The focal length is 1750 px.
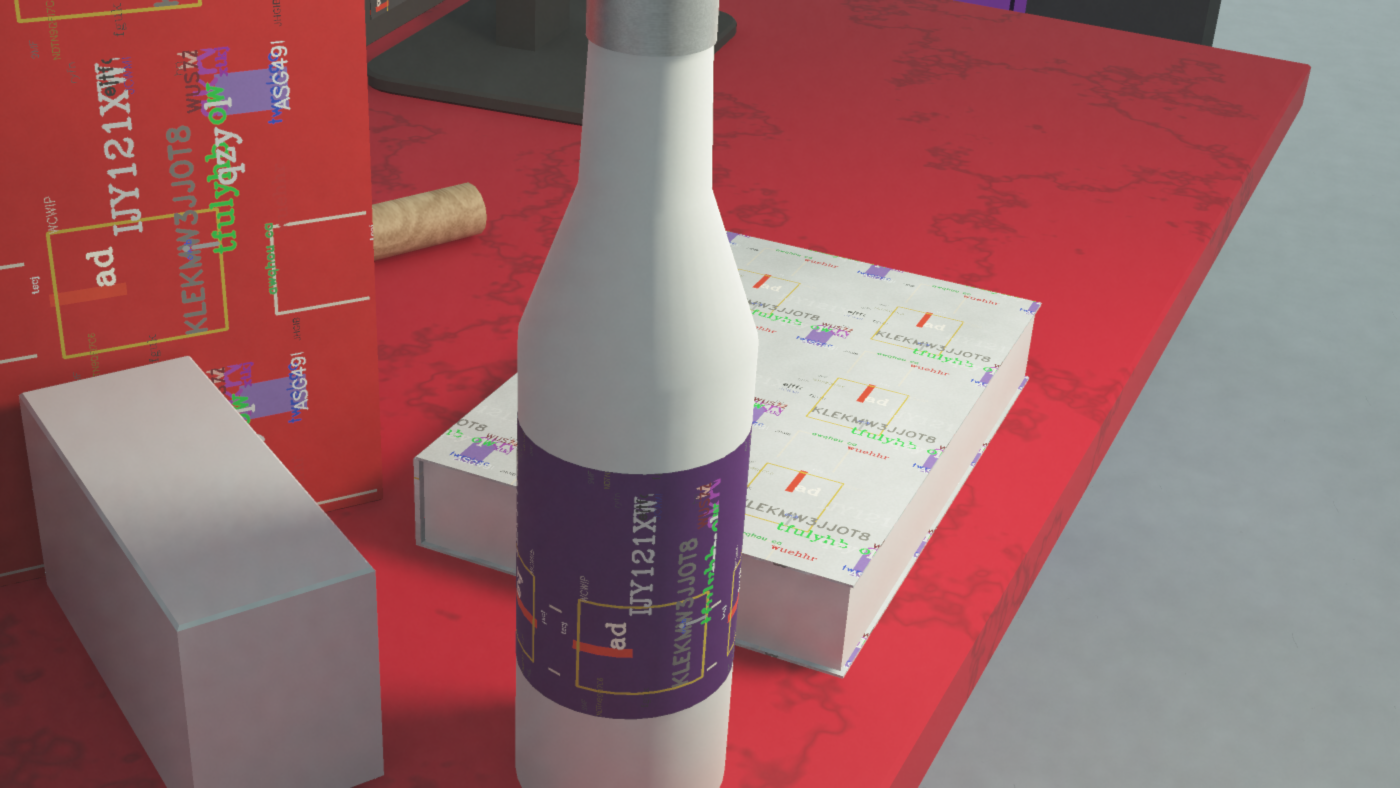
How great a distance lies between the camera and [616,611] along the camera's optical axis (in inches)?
17.34

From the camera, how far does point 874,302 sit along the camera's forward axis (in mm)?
700

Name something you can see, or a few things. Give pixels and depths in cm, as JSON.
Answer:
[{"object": "bottle", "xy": [634, 430], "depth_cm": 41.5}]

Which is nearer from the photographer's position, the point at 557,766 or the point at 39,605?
the point at 557,766

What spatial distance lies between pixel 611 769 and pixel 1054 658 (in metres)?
1.360

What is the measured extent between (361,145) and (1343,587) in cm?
159.9

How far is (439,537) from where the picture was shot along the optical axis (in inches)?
23.24

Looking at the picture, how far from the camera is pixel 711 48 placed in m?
0.398

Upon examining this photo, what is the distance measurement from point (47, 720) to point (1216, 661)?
4.802 feet

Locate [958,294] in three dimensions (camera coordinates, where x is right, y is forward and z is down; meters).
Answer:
(0.105, 0.711, -0.040)

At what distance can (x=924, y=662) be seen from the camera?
1.809 feet

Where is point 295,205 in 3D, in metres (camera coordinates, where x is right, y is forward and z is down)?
(-0.127, 0.550, -0.059)

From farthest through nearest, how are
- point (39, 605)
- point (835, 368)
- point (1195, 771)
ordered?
point (1195, 771) → point (835, 368) → point (39, 605)

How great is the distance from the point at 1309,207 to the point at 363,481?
8.395 feet

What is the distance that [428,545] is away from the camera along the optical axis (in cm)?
59.2

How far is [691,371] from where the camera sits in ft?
1.354

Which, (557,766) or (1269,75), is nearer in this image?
(557,766)

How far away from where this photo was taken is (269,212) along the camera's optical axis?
1.793 ft
